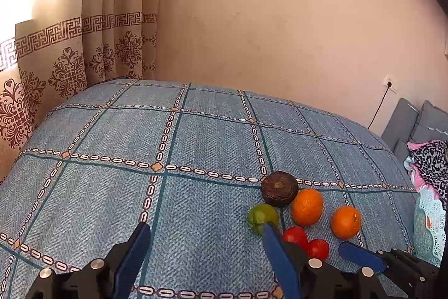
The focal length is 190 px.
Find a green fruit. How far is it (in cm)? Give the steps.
Position in the image: (262, 214)
Edge pixels: (248, 225), (276, 209)
Span in pixels = sqrt((276 - 248)**2 + (225 - 209)**2) = 32 px
True span ~ 2.9 cm
Depth = focal length * true span / span in pixels = 190 * 2.9 / 32 = 17.2 cm
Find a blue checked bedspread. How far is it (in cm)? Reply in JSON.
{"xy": [176, 157], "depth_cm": 22.4}
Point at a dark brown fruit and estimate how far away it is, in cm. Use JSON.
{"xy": [279, 187], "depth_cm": 19.5}
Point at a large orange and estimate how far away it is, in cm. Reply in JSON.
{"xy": [307, 204], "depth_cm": 16.9}
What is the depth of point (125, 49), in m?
0.548
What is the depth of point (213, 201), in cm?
19.4
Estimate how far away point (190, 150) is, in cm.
23.6
